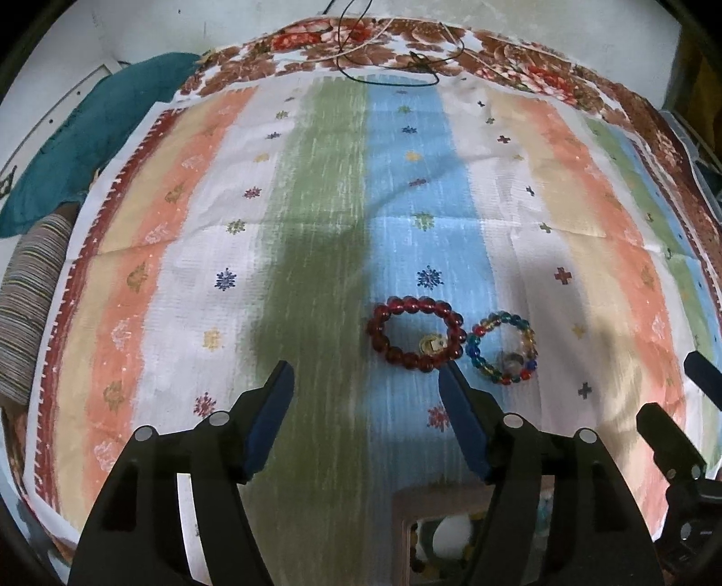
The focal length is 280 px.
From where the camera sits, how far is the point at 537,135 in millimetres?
341

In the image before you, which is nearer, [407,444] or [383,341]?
[407,444]

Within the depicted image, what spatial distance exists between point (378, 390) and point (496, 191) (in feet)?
0.806

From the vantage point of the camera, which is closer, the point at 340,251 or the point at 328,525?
the point at 328,525

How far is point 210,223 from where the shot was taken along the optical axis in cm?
26.4

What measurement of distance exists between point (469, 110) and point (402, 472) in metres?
0.491

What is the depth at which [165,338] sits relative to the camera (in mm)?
209

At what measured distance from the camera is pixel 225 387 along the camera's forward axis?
0.193m

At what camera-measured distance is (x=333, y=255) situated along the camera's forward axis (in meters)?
0.246

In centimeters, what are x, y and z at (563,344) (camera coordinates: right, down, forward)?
(17.8, 4.2, 20.2)

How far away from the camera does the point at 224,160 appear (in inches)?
12.29

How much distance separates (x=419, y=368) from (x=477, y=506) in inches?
4.84

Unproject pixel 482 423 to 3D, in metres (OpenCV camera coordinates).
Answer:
(0.036, 0.039, 0.074)

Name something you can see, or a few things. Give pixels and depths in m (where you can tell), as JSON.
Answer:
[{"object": "dark red bead bracelet", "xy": [415, 333]}, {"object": "striped woven cloth", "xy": [315, 235], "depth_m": 0.255}, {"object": "multicoloured glass-bead bracelet", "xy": [501, 348]}]

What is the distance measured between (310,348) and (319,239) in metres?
0.103

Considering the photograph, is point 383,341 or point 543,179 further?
point 543,179

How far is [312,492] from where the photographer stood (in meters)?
0.159

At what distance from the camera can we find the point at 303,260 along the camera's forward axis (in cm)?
24.3
